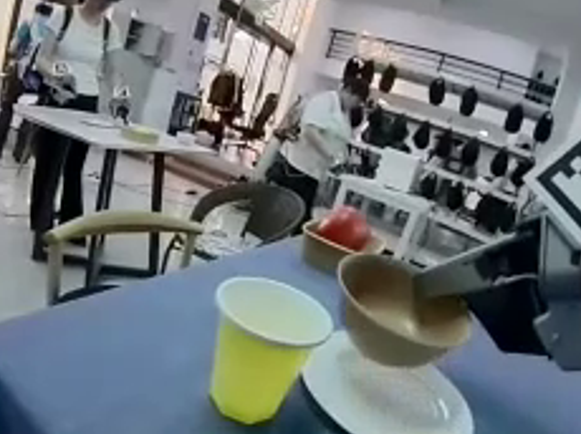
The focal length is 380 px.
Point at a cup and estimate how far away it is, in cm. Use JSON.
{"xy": [266, 344], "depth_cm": 20.8}
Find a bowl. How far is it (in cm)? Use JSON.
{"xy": [402, 309], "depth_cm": 31.7}
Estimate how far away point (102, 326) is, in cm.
28.8
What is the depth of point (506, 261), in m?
0.250
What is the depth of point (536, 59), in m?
4.628
